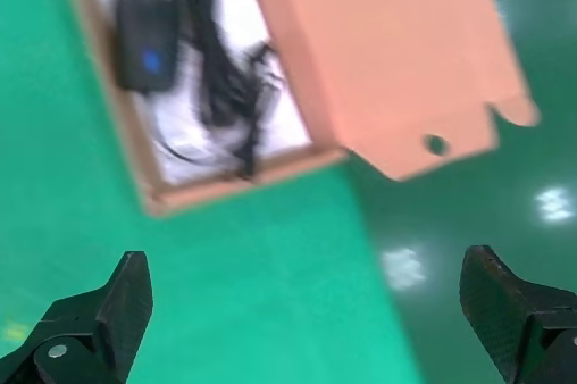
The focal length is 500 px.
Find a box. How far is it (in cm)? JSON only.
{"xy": [395, 41], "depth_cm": 46.2}
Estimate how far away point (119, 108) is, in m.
0.418
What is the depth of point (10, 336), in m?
0.366
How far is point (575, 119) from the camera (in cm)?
63.7
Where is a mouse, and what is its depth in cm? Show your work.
Position in the image: (148, 15)
Opposite edges: (116, 34), (180, 34)
Size in pixels = 180 - 116 = 64 px
True size: about 5.3 cm
Depth = focal length * true size / size in pixels = 500 * 5.3 / 64 = 41.4 cm
